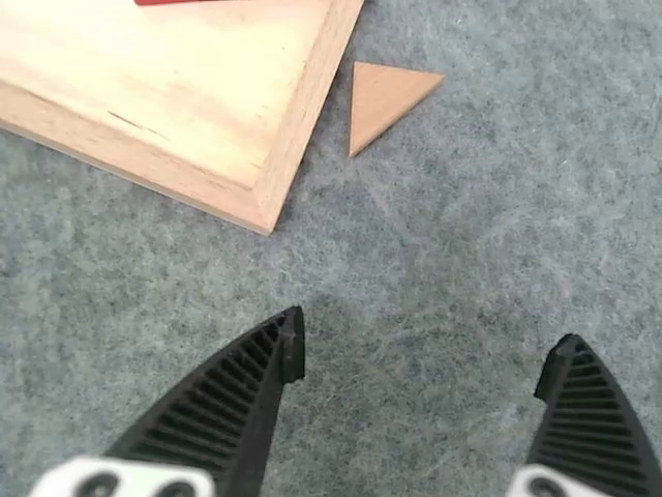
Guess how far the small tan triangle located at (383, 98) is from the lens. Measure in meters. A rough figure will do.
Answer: It's about 0.17 m away.
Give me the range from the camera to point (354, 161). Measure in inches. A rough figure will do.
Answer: About 7 in from the camera.
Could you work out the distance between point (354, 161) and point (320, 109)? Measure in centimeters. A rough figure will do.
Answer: It comes to 2 cm.
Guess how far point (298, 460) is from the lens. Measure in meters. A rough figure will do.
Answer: Around 0.15 m.
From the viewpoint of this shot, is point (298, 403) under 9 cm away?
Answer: No.
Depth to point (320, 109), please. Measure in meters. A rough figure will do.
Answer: It's about 0.16 m away.
